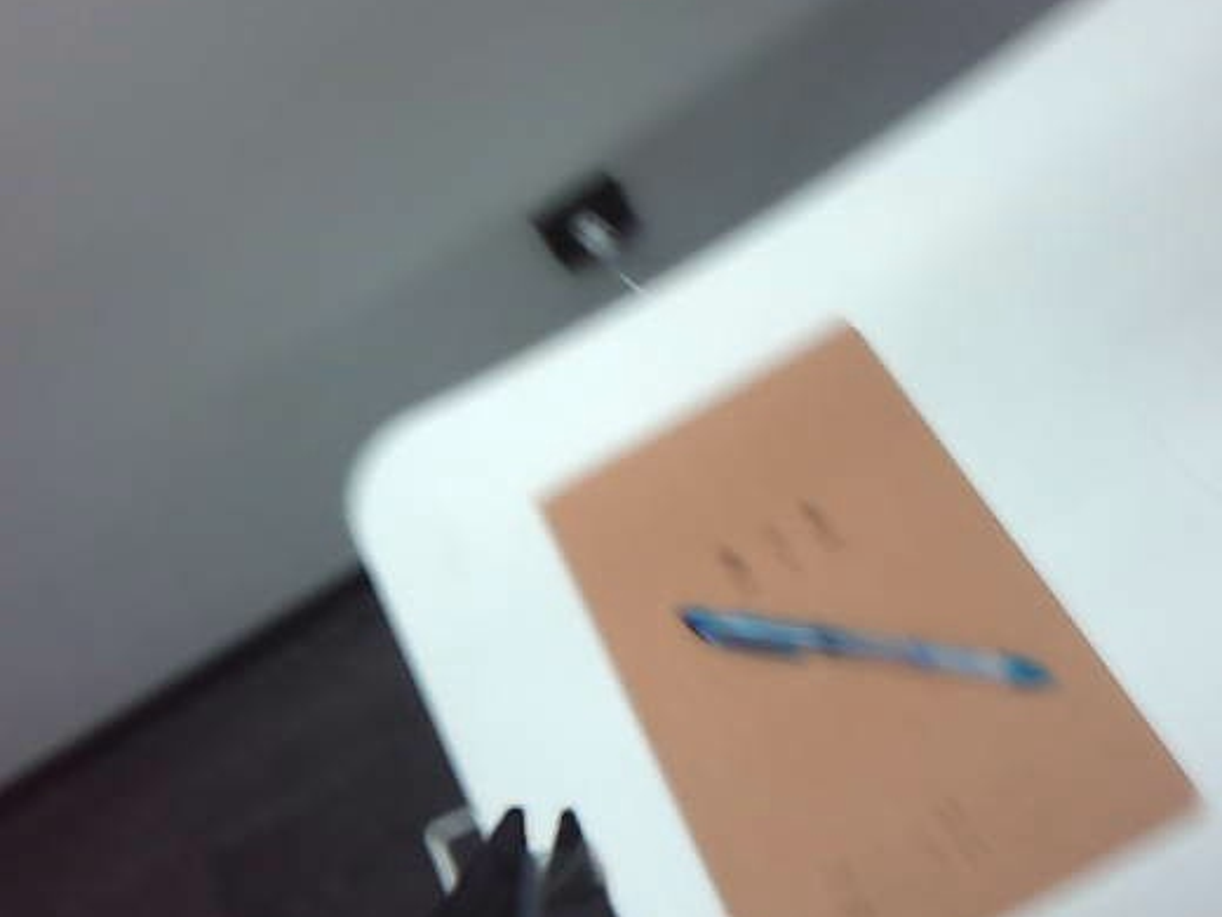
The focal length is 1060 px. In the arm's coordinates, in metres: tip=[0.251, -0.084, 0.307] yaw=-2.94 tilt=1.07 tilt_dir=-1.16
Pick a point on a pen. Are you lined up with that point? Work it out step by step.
Pen: pixel (739, 631)
Spot straight below the gripper: below the image
Error right in the image ≈ -0.071 m
Error up in the image ≈ 0.143 m
Image right, in the arm's axes = (cos(yaw), sin(yaw)) = (cos(-2.94), sin(-2.94)) = (-0.980, -0.200)
Image up, in the arm's axes = (-sin(yaw), cos(yaw)) = (0.200, -0.980)
Move = error right × image right + error up × image up = -0.071 × (-0.980, -0.200) + 0.143 × (0.200, -0.980) = (0.098, -0.126) m
Goal = tip + move = (0.251, -0.084) + (0.098, -0.126) = (0.349, -0.210) m
Distance to move = √(0.098² + (-0.126)²) = 0.160 m
Lined up (within 0.02 m)? 0.160 ≥ 0.02, so no
